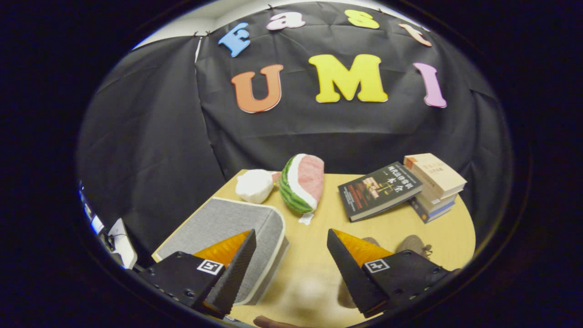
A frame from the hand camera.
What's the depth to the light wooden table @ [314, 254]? Around 31.6 cm.
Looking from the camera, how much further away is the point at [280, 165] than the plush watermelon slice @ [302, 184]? Around 41.9 cm.
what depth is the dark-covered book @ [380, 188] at Around 41.3 cm.
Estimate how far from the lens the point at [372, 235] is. Around 33.5 cm.
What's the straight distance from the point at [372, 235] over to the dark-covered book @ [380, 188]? Around 17.2 cm.
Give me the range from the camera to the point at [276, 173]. Around 58.3 cm.
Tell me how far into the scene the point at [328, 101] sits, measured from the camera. Around 63.1 cm.
